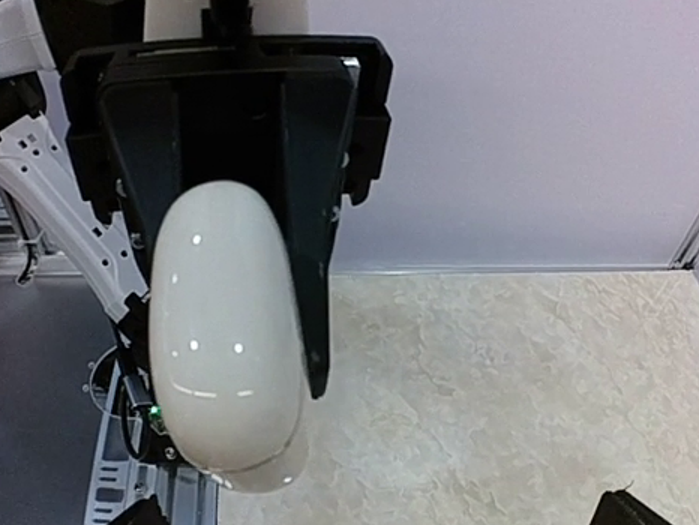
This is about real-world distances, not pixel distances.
- how far between the spot at x=449, y=324 and the spot at x=129, y=381
- 36.4 cm or so.
- Please verify whether the lens is less than 20 cm from the spot at x=129, y=381. (Y/N)
- N
- Looking at this photo, what's the depth of the spot at x=71, y=90?
- I'd estimate 13.0 cm.
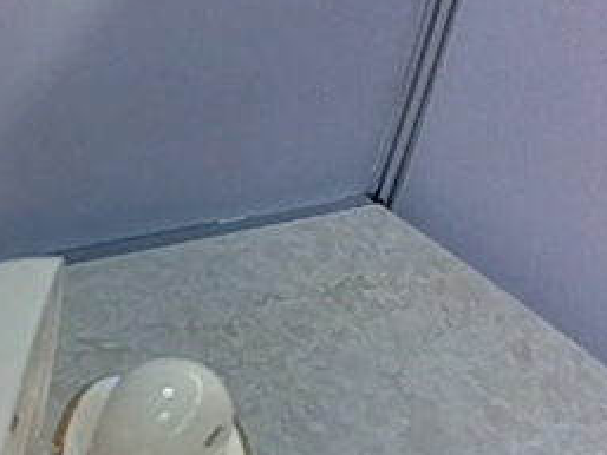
- how far between the spot at x=447, y=234 and the spot at x=584, y=328
- 23.2 cm or so.
- Please verify whether the lens is less than 200 cm from the spot at x=447, y=234. (Y/N)
- Y
- Looking at this photo, what's the depth of the spot at x=516, y=170?
- I'd estimate 100.7 cm.
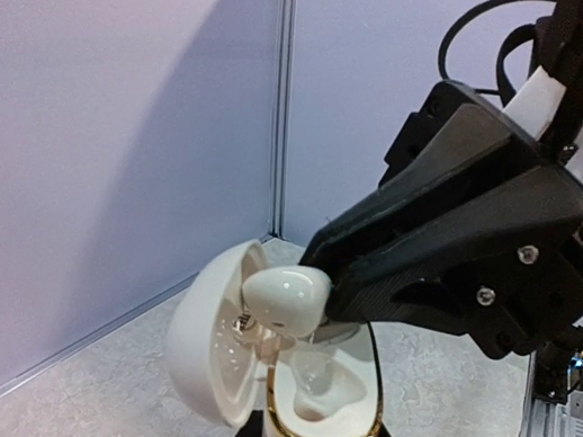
- how far between the spot at x=1, y=85 and the spot at x=126, y=264
- 40.7 cm or so.
- Please verify whether the lens is less than 27 cm from the spot at x=1, y=85. (Y/N)
- N
- Looking at this photo, what's the depth of the spot at x=402, y=329?
- I'd estimate 70.5 cm.
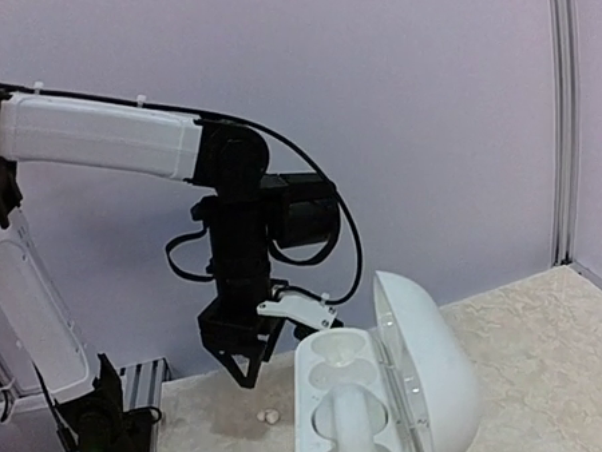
- how far between the spot at x=60, y=405 and the spot at x=483, y=363
- 51.3 cm or so.
- Please verify whether the lens is less than 20 cm from the spot at x=376, y=388. (Y/N)
- Y
- Looking at this photo, what's the depth of the spot at x=432, y=38?
- I'd estimate 58.9 cm.
